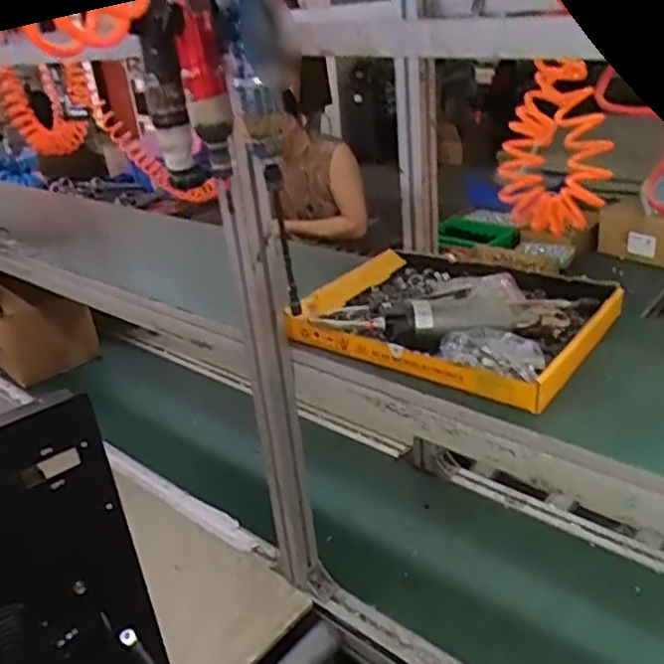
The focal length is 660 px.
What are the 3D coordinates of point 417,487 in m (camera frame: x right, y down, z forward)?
(0.156, 0.282, 1.199)

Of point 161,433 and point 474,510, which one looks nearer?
point 474,510

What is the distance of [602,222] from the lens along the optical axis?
6.790 ft

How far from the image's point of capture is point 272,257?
0.787 m

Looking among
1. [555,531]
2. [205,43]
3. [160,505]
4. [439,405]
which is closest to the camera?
[205,43]

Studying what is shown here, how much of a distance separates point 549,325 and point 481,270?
0.207 metres

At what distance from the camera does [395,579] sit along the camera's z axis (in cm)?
101.6

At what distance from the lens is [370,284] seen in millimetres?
971

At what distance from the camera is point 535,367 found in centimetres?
71.5

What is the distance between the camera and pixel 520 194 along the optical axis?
945 mm

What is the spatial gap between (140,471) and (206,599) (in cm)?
33.8

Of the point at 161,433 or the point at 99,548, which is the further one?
the point at 161,433

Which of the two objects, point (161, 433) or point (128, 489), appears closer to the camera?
point (128, 489)

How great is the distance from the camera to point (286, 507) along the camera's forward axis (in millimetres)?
956

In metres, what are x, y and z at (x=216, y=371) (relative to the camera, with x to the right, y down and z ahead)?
(-0.289, 0.098, 1.654)

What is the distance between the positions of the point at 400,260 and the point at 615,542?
56.5 cm

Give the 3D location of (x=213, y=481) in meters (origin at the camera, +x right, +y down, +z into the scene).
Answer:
(-0.245, 0.309, 1.366)

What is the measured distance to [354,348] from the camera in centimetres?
81.2

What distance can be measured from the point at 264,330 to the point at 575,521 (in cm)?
64.2

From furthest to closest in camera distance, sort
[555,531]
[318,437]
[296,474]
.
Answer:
[318,437], [555,531], [296,474]

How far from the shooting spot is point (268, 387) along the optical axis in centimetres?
86.5

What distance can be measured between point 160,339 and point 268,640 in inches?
40.19

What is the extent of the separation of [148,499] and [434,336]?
71.4cm
